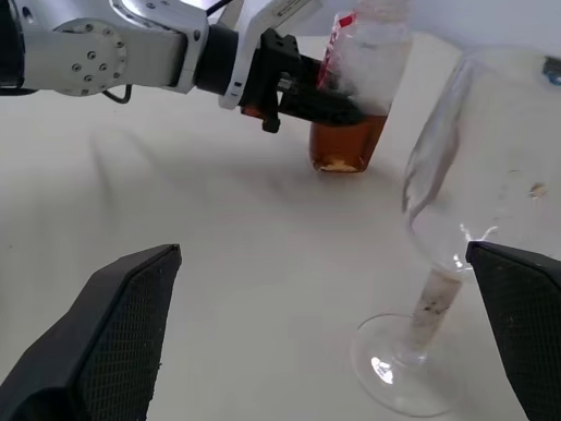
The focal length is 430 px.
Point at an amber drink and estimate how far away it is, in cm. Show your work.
Position in the image: (345, 143)
Endpoints: (309, 144), (376, 144)
Span in the image = 376 − 309 = 67 px
Physical span ≈ 6.1 cm
Depth = focal length × physical span ÷ span in the image = 430 × 6.1 ÷ 67 = 39.1 cm
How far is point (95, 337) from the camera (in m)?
0.062
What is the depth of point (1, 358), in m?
0.228
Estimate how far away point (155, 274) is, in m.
0.085
